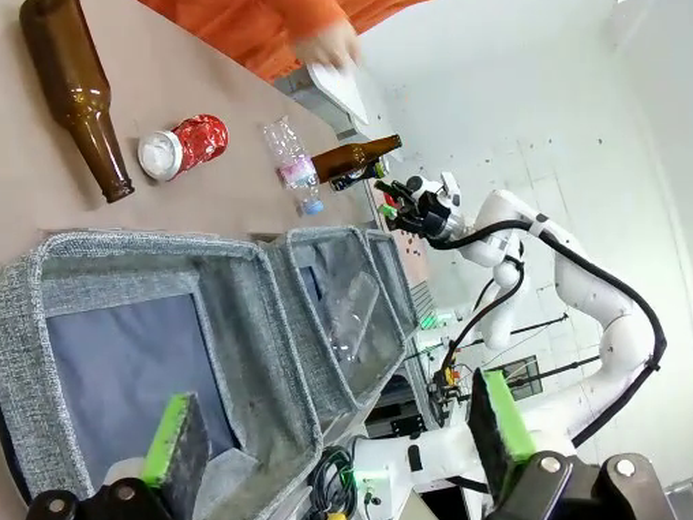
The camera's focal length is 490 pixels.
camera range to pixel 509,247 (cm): 105.4
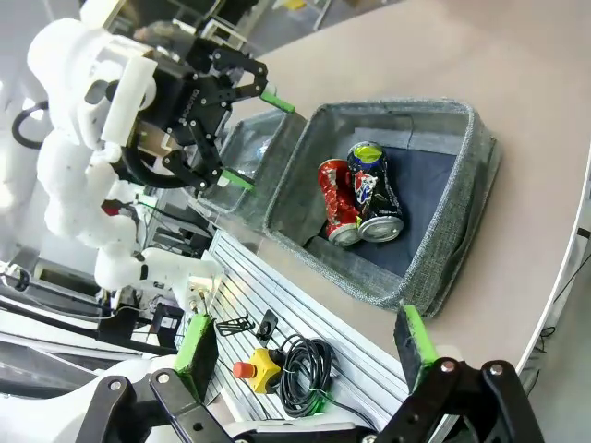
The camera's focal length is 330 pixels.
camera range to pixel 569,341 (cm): 79.9
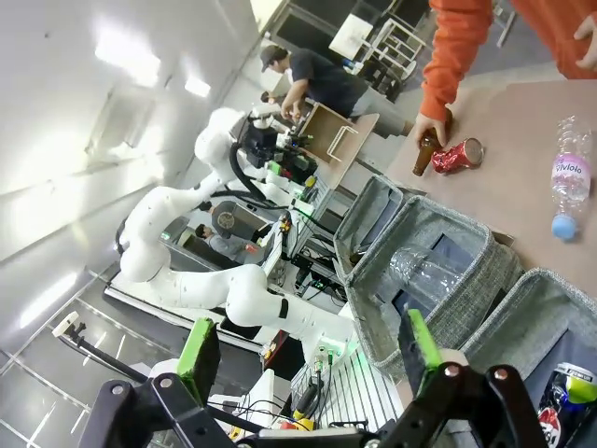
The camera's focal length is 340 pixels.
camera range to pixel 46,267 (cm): 266.8
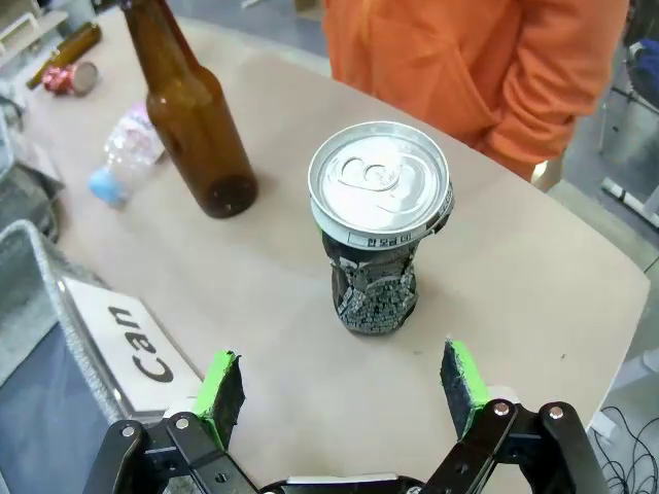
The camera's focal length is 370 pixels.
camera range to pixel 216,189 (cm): 27.0
